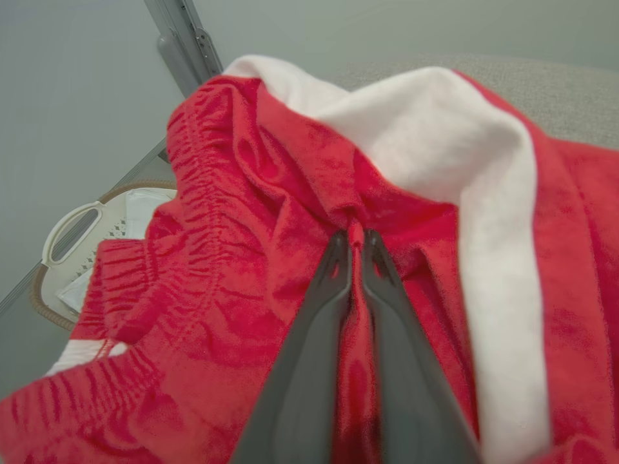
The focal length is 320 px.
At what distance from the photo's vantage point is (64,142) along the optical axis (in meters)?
0.52

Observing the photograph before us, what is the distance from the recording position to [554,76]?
197mm

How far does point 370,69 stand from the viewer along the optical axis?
281mm

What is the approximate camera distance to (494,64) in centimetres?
22.3

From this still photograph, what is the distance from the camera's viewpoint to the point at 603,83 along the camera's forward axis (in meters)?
0.18

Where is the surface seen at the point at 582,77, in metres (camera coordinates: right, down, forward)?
(0.187, -0.107, 0.188)

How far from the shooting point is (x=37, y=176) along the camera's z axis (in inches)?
19.98

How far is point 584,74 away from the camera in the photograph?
0.625 ft

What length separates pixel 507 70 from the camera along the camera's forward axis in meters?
0.21

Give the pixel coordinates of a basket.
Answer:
(72, 226)

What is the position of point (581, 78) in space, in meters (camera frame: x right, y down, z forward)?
(0.186, -0.106, 0.188)
